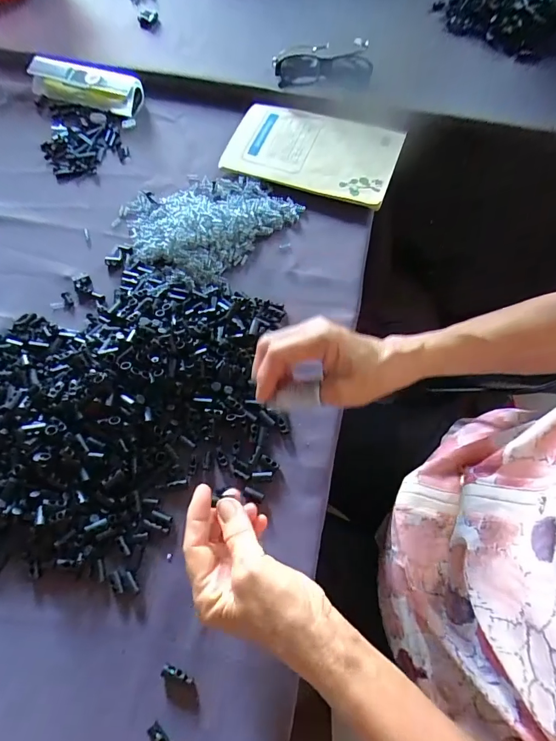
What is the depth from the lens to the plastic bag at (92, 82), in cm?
55.6
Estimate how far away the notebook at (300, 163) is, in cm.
50.8
